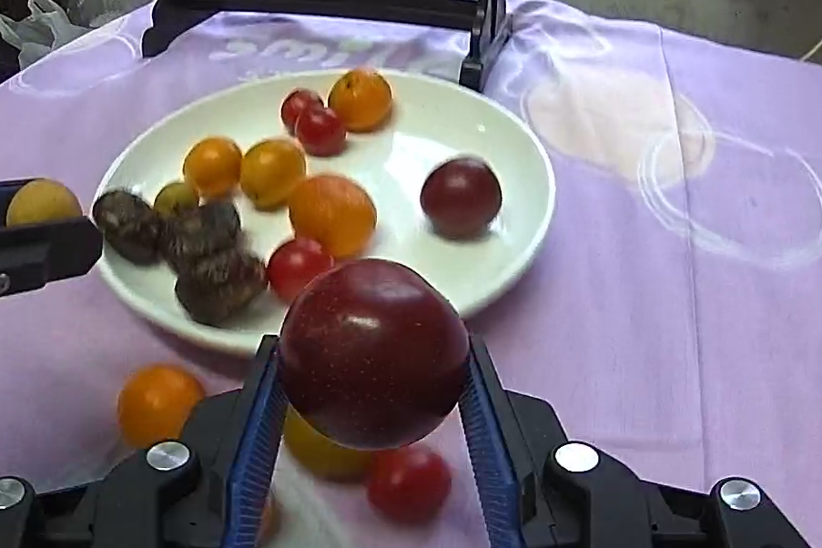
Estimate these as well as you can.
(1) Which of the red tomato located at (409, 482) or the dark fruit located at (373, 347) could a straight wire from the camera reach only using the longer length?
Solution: The red tomato.
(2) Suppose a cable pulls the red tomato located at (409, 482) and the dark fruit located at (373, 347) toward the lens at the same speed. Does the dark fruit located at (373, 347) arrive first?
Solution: Yes.
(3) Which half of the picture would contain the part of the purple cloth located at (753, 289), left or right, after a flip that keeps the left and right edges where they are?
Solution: Right.
